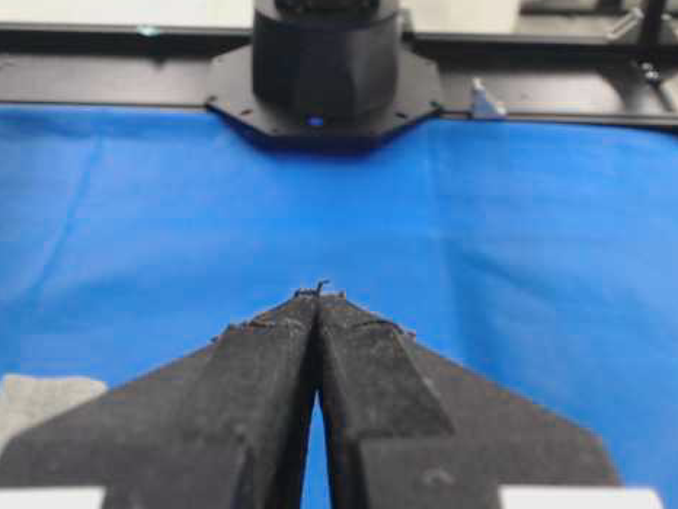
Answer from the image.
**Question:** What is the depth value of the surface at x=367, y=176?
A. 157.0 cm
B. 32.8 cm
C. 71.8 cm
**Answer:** C. 71.8 cm

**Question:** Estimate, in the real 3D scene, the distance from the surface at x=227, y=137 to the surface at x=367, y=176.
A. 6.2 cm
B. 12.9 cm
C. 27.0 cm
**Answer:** B. 12.9 cm

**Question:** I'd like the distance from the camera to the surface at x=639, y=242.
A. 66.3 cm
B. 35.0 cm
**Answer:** A. 66.3 cm

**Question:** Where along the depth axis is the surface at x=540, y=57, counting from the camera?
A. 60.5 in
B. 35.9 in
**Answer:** B. 35.9 in

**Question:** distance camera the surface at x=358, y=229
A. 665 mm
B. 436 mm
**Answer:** A. 665 mm

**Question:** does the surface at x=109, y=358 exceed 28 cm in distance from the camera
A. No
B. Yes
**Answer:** A. No

